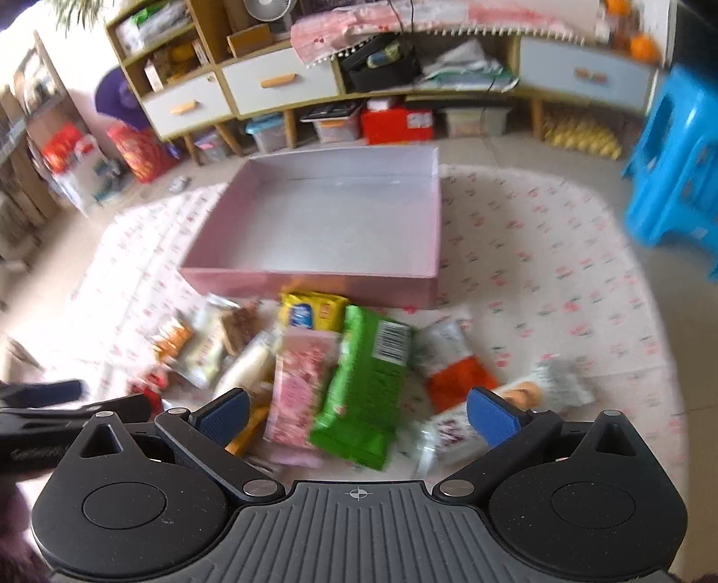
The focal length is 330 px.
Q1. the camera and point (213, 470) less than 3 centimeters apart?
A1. Nope

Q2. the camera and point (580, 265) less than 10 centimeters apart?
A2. Nope

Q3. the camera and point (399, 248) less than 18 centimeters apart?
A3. Nope

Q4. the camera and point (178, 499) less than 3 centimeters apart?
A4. Nope

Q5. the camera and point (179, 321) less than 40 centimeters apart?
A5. Yep

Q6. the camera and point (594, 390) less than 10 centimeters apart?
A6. Nope

